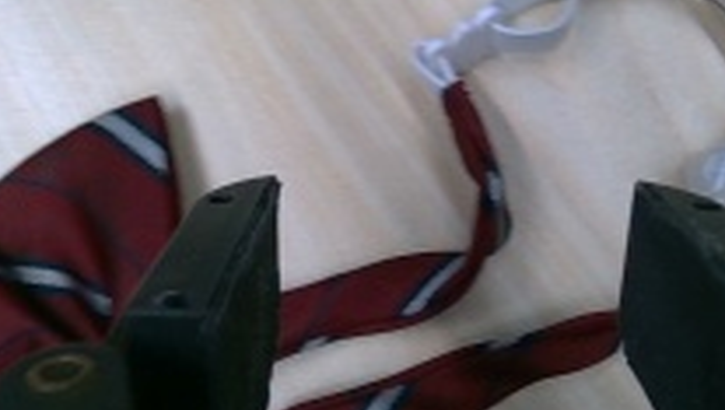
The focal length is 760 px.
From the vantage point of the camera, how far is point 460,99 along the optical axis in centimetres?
15.2

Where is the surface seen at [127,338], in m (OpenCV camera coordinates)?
(-0.021, 0.012, 0.070)

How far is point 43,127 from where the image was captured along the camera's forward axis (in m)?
0.167

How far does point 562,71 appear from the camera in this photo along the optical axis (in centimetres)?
16.0

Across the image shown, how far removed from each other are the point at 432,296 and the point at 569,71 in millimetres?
56

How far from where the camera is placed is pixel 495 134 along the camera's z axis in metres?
0.160

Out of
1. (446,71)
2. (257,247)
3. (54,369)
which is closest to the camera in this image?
(54,369)

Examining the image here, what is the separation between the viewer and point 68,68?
0.551 ft

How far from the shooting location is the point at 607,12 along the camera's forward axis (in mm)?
160

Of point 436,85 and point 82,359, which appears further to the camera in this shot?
point 436,85

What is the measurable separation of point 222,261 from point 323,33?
3.73 inches

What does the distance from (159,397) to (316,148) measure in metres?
0.096

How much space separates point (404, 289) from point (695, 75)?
3.00 inches

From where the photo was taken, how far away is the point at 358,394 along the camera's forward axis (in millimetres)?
153

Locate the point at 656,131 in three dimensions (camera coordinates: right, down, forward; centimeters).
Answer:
(6.2, -1.6, 15.8)

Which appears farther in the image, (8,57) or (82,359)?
(8,57)

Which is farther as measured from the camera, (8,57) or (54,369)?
(8,57)

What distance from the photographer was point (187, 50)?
16.6 cm

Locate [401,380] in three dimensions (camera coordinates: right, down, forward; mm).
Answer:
(8, 35, 155)

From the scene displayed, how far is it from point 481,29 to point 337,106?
3.5 centimetres

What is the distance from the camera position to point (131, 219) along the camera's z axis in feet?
0.507

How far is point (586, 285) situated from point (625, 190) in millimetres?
21

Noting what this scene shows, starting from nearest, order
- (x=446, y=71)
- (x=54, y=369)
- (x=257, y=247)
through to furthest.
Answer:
1. (x=54, y=369)
2. (x=257, y=247)
3. (x=446, y=71)
